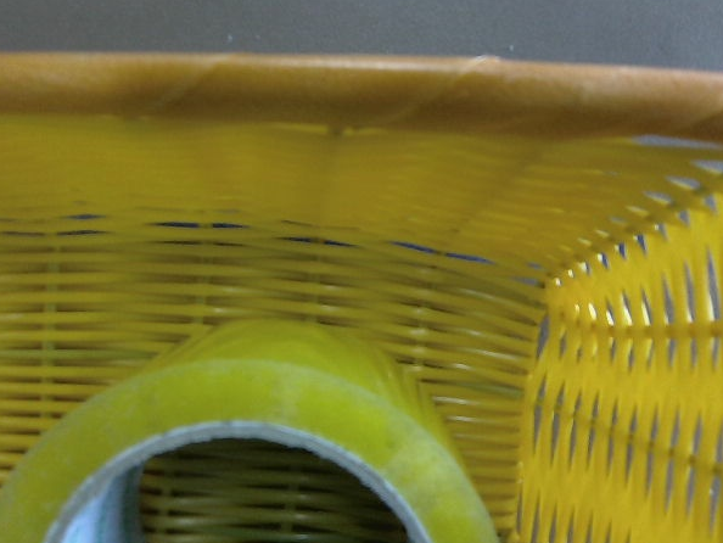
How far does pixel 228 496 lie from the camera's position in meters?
0.159

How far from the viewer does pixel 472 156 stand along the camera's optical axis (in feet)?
0.357

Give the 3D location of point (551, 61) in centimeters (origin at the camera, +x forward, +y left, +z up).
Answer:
(15.7, -5.3, 5.9)

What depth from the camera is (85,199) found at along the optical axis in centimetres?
13.8

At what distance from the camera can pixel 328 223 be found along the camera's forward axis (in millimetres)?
146

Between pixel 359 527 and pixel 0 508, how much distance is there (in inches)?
3.57

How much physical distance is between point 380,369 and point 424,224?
3.8 cm

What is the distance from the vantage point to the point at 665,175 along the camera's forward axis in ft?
0.360

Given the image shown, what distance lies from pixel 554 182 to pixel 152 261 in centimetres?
10.5

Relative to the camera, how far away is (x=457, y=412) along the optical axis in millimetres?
158

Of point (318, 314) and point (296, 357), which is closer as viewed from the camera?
point (296, 357)

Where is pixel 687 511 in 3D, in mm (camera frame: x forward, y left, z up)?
(119, -69, -51)

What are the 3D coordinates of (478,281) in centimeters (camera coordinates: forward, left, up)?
(15.4, -3.2, -0.3)

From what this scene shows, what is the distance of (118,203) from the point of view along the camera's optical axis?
140mm

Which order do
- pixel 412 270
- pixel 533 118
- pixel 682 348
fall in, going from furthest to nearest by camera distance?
1. pixel 412 270
2. pixel 682 348
3. pixel 533 118

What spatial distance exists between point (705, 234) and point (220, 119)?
98 mm

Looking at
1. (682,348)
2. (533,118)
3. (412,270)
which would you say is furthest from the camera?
(412,270)

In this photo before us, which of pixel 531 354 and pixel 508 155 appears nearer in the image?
pixel 508 155

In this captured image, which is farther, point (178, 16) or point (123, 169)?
point (178, 16)

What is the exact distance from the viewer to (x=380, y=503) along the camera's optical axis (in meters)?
0.159

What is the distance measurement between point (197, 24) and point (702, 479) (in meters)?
0.168

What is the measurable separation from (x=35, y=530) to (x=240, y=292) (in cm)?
7.1

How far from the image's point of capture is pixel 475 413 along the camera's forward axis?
0.158 meters
